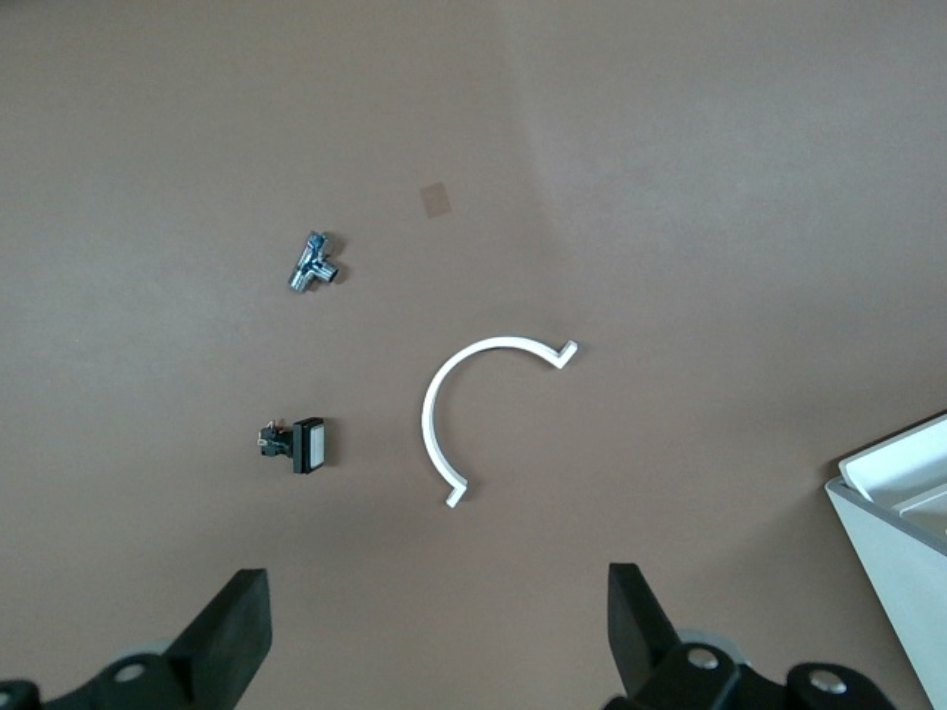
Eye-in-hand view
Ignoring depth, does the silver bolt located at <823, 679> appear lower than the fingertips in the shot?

Yes.

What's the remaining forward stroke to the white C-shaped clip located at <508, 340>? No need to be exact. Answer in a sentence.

The forward distance from the fingertips along the tool axis to the white C-shaped clip located at <508, 340> is 39 cm.

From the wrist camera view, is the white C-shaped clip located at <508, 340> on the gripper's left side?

no

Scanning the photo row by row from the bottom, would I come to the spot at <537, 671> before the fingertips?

Yes.

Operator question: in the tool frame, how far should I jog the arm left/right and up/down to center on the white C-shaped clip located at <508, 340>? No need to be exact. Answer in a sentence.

The sideways and vertical offset from the gripper's axis to the white C-shaped clip located at <508, 340> is 4 cm right and 5 cm up.

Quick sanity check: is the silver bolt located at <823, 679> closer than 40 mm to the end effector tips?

no

